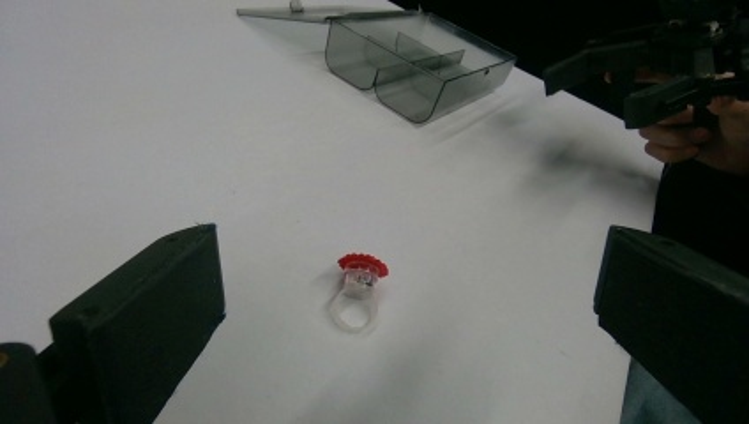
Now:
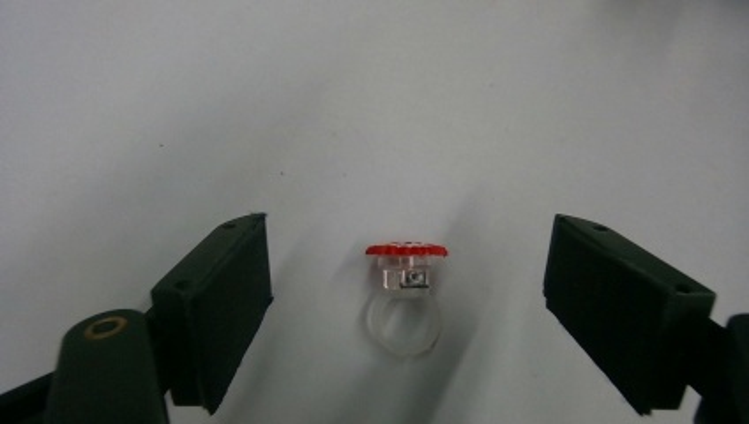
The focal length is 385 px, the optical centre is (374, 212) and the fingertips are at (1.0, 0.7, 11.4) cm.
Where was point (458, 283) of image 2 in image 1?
[397, 305]
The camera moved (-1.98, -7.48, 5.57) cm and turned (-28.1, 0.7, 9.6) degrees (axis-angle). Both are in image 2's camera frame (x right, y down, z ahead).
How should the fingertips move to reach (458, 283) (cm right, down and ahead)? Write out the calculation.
Same point in image 1: (397, 305)
Lens distortion: small
Without the rotation = (397, 305) rotated by (28.1, -0.7, -9.6) degrees = (391, 108)
Parallax in y = 108 − 283 = -175 px
Pixels from centre = 108 − 212 = -104 px
Depth = (focal length × move down − pixels from centre × move ahead) / parallax = (385 × (-7.48) − (-104) × 5.57) / (-175) = (-2879.8 − (-579.28)) / (-175) = -2300.52 / (-175) = 13.1 cm
Right of the camera = (x − centre x) × depth / focal length = (458 − 374) × 13.1 / 385 = 2.9 cm
Down from the camera = (y − centre y) × depth / focal length = (283 − 212) × 13.1 / 385 = 2.4 cm
Offset = (right, down, depth) − fingertips = (2.9, 2.4, 13.1) − (1.0, 0.7, 11.4) = (1.9, 1.7, 1.7) cm
If I closed now, would that point be between the fingertips? no
